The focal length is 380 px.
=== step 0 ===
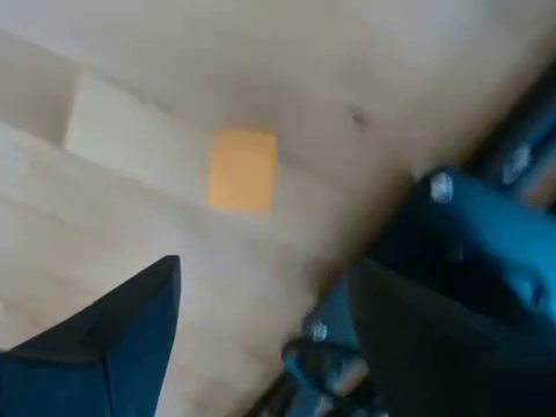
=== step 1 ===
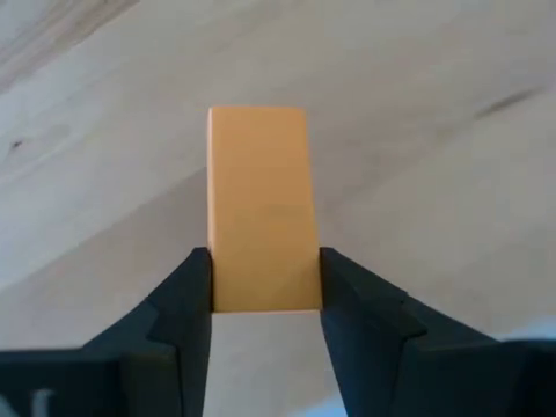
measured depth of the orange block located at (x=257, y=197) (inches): 4
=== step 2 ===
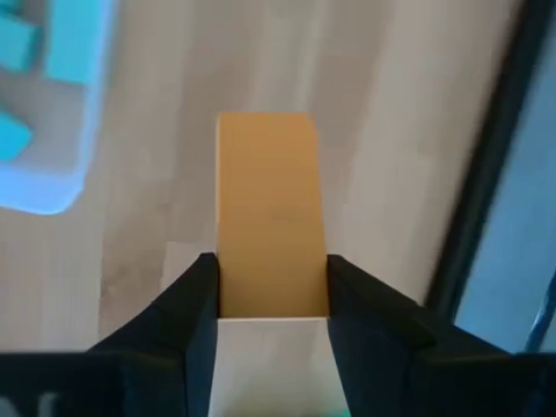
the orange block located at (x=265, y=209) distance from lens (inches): 4
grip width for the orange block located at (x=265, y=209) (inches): 1
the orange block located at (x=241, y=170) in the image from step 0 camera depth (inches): 7
